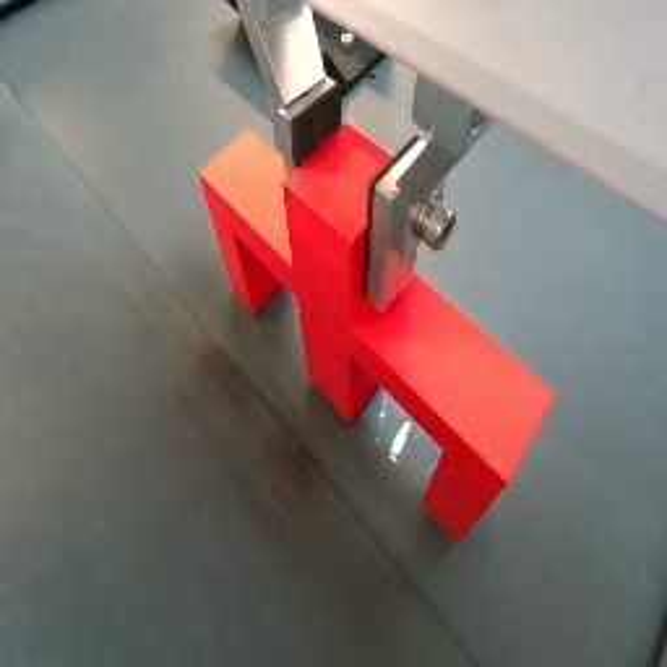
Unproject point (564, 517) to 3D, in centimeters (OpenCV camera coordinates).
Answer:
(11.3, 6.5, 19.1)

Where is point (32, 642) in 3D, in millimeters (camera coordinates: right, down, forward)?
(-67, 53, 93)

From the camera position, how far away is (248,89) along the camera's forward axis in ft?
1.026

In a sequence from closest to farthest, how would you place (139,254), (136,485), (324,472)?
(136,485) → (324,472) → (139,254)

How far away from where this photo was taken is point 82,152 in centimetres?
28.8

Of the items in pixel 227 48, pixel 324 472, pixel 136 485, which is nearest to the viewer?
pixel 136 485

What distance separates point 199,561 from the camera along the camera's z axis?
0.127 metres

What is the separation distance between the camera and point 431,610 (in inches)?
6.95

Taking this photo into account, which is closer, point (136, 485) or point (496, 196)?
point (136, 485)

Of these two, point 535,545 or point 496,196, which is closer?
point 535,545

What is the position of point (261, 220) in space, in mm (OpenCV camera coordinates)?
(-28, -37, 179)

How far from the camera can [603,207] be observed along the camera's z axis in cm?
26.5

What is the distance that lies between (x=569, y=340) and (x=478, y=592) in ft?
0.390

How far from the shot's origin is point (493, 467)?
0.428ft

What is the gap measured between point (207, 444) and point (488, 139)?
24.9cm

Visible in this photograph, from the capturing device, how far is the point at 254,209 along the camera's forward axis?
0.596ft

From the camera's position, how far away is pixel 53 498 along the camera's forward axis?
117 millimetres

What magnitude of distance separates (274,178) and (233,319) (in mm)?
72

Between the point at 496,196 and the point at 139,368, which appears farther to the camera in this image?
the point at 496,196

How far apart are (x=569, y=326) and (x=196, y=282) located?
0.218 metres

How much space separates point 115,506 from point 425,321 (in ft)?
0.378

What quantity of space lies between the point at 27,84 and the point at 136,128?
0.342 feet

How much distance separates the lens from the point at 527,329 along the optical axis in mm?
230
